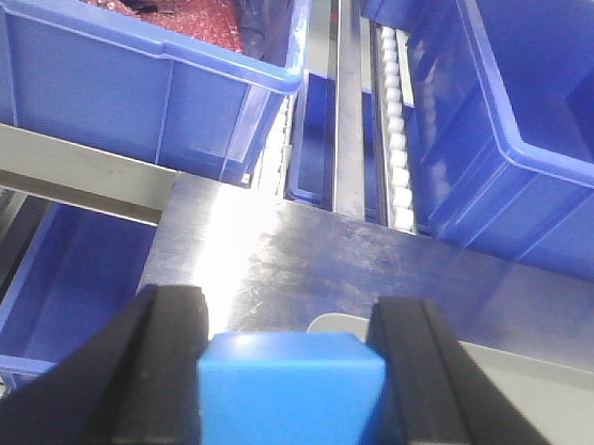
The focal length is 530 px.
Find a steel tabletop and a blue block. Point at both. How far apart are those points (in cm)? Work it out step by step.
Steel tabletop: at (266, 251), depth ≈ 47.5 cm
Blue block: at (293, 411), depth ≈ 9.1 cm
Gap in the image plane ≈ 1.1 cm
Depth gap = 47.5 − 9.1 = 38.4 cm
Straight-line distance = √(gap in the image plane² + depth gap²) = √(1.1² + 38.4²) = 38.4 cm
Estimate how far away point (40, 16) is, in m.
0.407
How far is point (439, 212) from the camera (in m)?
0.587
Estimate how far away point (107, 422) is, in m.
0.078
